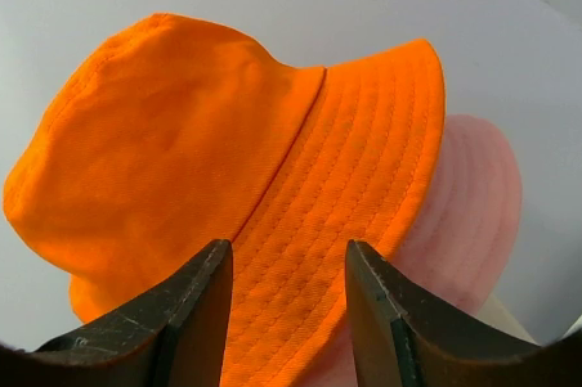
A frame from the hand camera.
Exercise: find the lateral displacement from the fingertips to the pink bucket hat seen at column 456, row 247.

right 7.1 centimeters

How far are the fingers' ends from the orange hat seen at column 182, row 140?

around 8.0 centimeters

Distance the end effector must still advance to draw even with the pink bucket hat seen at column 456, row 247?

around 3.0 centimeters

